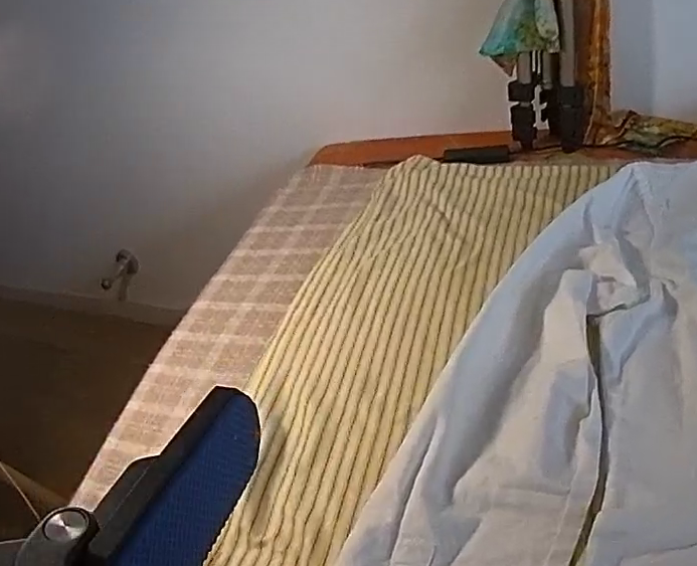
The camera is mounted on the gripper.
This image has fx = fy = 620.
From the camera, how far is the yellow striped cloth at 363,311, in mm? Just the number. 494
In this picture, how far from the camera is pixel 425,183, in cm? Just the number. 62.7
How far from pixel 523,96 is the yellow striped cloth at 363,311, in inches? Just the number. 11.7
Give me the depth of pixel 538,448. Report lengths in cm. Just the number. 33.5
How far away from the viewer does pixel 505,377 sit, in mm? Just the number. 375
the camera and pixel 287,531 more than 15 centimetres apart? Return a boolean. True
